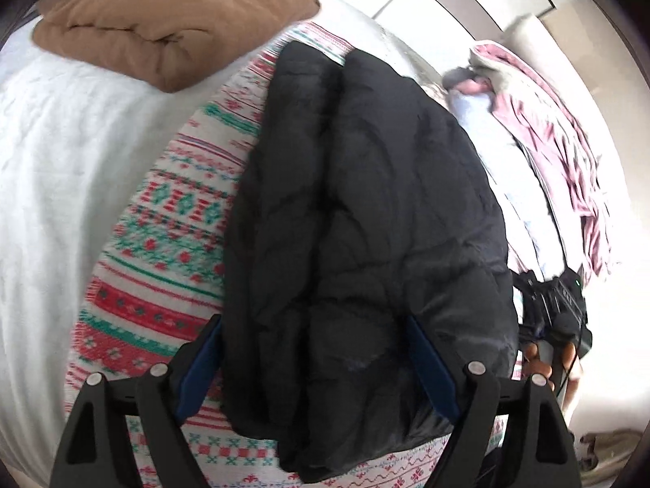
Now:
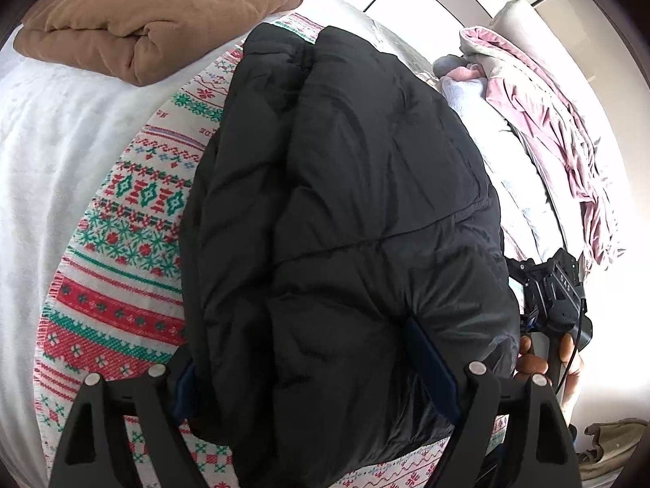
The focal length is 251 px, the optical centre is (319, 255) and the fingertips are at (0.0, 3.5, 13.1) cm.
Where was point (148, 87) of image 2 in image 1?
[176, 93]
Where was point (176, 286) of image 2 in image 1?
[216, 292]
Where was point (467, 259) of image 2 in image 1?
[471, 273]
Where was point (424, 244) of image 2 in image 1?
[437, 262]
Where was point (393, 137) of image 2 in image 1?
[414, 165]
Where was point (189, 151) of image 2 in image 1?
[223, 162]
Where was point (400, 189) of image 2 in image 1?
[420, 213]
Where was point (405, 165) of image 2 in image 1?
[424, 190]
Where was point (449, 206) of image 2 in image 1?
[459, 227]
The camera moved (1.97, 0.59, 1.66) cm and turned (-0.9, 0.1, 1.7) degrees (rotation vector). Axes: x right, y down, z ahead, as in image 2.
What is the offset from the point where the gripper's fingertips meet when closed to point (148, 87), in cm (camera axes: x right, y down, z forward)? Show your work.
In image 1: (176, 93)
Lens distortion: too large to triangulate
Depth by eye ≈ 14.7 cm
Right of the camera ≈ -15.5 cm
Down from the camera ≈ -15.3 cm
From the fingertips = (right, down, depth) - fingertips = (-15.5, -15.3, 14.7) - (0.0, 3.5, 13.1) = (-15.5, -18.8, 1.6) cm
Is that point where the fingertips would close? no
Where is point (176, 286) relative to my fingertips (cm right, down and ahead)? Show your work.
In image 1: (216, 292)
Lens distortion: too large to triangulate
Depth by eye ≈ 12.4 cm
Right of the camera ≈ -8.0 cm
Down from the camera ≈ 1.8 cm
From the fingertips = (right, down, depth) - fingertips = (-8.0, 1.8, 12.4) - (0.0, 3.5, 13.1) = (-8.0, -1.7, -0.7) cm
Is that point where the fingertips would close? no
